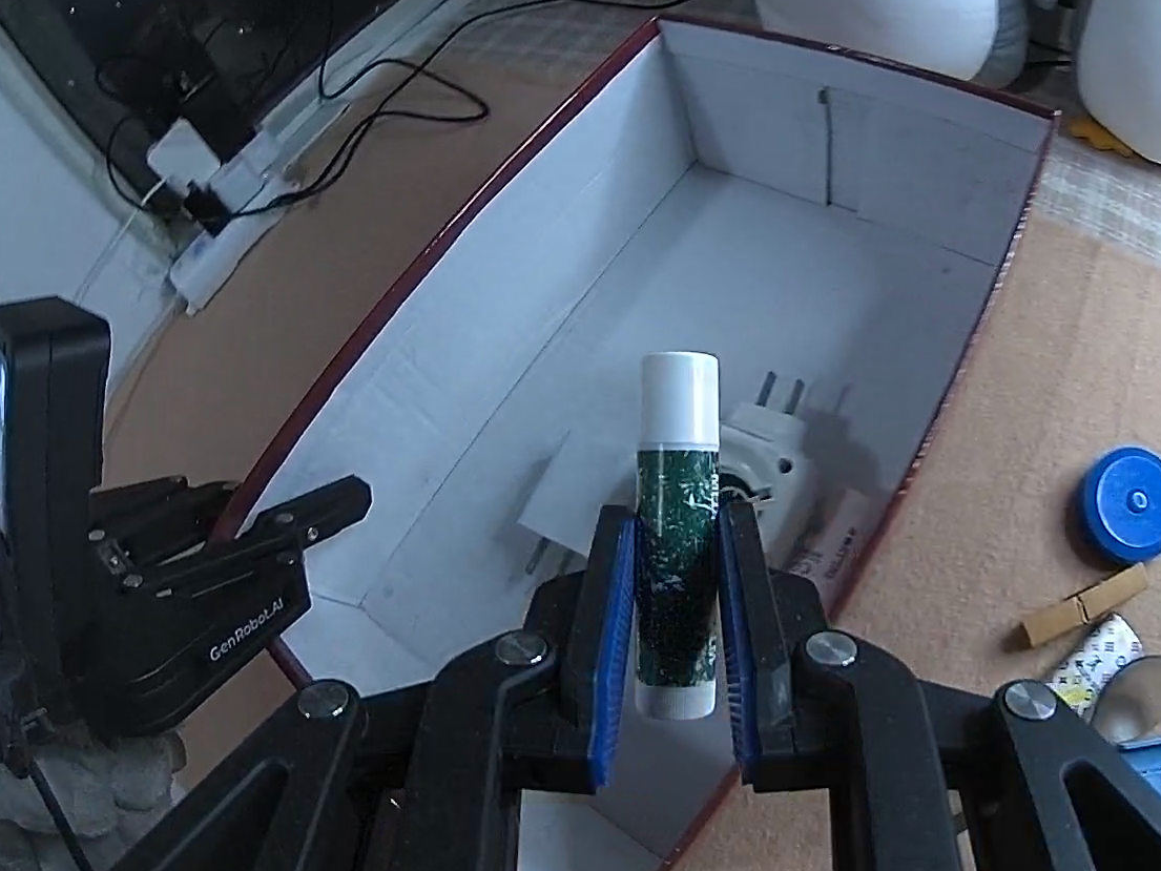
**Question:** If someone blew on the blue round lid from the side facing away from the middle of the photo, which way would it drift in the image, left or right?
**Answer:** left

**Question:** Hit the blue round lid from its left side, as seen in the image: would it move toward the picture's middle?
**Answer:** no

